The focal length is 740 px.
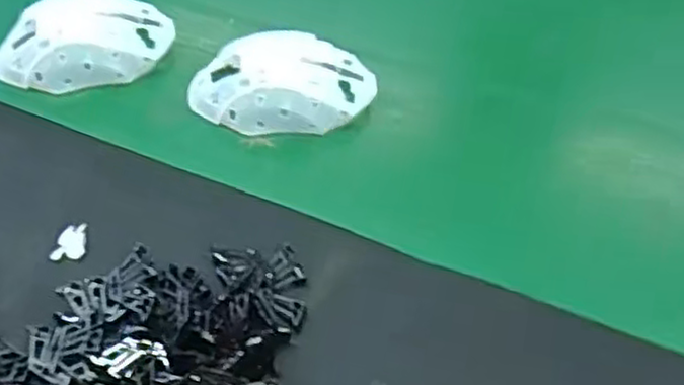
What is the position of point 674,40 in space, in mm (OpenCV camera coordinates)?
(336, -154, 799)

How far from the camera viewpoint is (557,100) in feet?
2.94

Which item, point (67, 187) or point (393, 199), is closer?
point (67, 187)

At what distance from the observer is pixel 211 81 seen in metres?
0.47

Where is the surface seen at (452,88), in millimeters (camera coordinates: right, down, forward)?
(140, -132, 976)

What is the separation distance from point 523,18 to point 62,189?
2.093 feet

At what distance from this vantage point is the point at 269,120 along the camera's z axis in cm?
46.6

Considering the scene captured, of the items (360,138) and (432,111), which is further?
(432,111)

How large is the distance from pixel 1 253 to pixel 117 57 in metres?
0.15

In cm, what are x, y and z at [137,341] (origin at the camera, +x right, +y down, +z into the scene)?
(-10.1, 7.4, 35.8)

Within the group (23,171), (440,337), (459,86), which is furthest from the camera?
(459,86)

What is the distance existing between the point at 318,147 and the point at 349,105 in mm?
32

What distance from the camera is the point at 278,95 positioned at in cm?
46.0

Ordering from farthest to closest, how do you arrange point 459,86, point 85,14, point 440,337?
point 459,86 → point 85,14 → point 440,337

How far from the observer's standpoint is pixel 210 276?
0.39 m

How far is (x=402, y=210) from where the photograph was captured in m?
1.05

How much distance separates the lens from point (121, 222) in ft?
1.32

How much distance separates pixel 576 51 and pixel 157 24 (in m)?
0.54

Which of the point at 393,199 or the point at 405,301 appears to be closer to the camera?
the point at 405,301

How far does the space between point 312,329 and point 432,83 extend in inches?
25.60

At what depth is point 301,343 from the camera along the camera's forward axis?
37.7cm

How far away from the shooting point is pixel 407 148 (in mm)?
1038

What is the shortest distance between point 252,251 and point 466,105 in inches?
24.61
